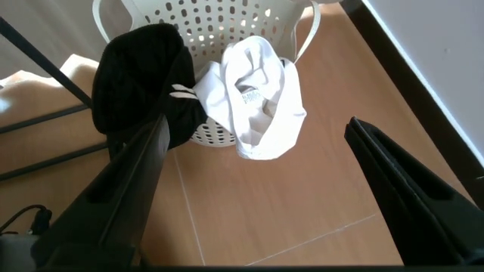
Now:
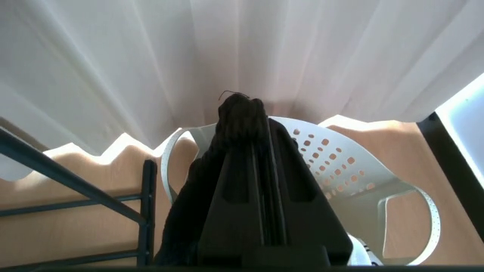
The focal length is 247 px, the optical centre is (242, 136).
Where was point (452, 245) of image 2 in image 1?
[372, 92]
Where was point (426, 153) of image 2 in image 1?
[351, 27]
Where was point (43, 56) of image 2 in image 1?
out of view
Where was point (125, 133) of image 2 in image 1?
[73, 54]
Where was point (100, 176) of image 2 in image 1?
[59, 95]
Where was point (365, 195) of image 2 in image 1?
[283, 37]
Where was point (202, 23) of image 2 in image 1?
out of view
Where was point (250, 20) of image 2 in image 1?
out of view
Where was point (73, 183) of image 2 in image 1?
[19, 42]
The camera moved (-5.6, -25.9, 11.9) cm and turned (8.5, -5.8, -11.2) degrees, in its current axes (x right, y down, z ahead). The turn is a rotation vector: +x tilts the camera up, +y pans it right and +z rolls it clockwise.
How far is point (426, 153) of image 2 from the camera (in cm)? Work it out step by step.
Match in image 1: (351, 27)
Lens distortion: small
With the camera's turn undone = (351, 27) rotated by (-8.5, 5.8, 11.2) degrees = (392, 89)
Parallax in y = 89 - 153 = -64 px
Pixels from centre = 89 - 136 = -47 px
Depth = (focal length × move down - pixels from centre × move ahead) / parallax = (247 × (-25.9) - (-47) × 11.9) / (-64) = (-6397.3 - (-559.3)) / (-64) = -5838 / (-64) = 91.2 cm
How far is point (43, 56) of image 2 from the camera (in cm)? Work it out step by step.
Match in image 1: out of view, so can't triangulate
Depth ≈ 52.9 cm
